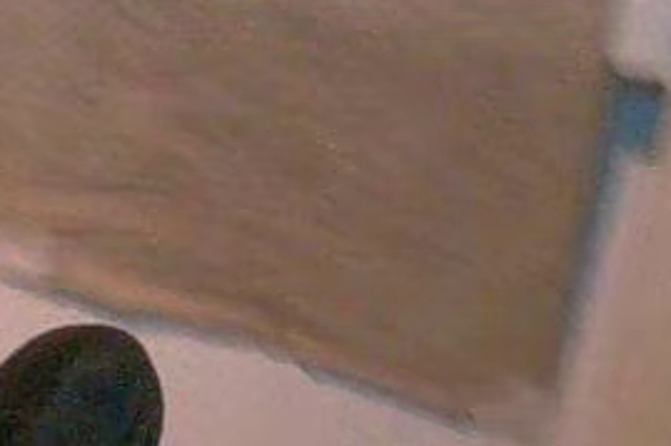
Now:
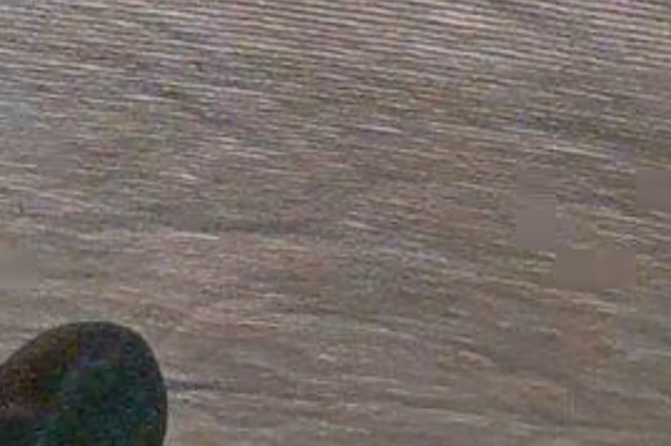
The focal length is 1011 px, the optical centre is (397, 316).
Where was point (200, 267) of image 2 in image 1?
[143, 113]
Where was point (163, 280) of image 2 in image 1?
[128, 121]
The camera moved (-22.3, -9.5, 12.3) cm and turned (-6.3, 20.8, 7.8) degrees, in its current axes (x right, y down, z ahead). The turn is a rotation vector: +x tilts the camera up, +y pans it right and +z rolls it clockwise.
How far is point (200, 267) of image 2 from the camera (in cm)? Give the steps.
Same point in image 1: (143, 113)
Lens distortion: small
Corrected for the turn = (143, 113) rotated by (6.3, -20.8, -7.8) degrees = (-366, 16)
Disparity in x = -366 − 200 = -566 px
Pixels from centre = -366 − 397 = -763 px
Depth = (focal length × move right − pixels from centre × move ahead) / disparity = (1011 × (-22.3) − (-763) × 12.3) / (-566) = (-22545.3 − (-9384.9)) / (-566) = -13160.4 / (-566) = 23.3 cm
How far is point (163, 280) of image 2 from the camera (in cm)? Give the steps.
Same point in image 1: (128, 121)
Lens distortion: small
Corrected for the turn = (128, 121) rotated by (6.3, -20.8, -7.8) degrees = (-386, 27)
Disparity in x = -386 − 163 = -549 px
Pixels from centre = -386 − 397 = -783 px
Depth = (focal length × move right − pixels from centre × move ahead) / disparity = (1011 × (-22.3) − (-783) × 12.3) / (-549) = (-22545.3 − (-9630.9)) / (-549) = -12914.4 / (-549) = 23.5 cm
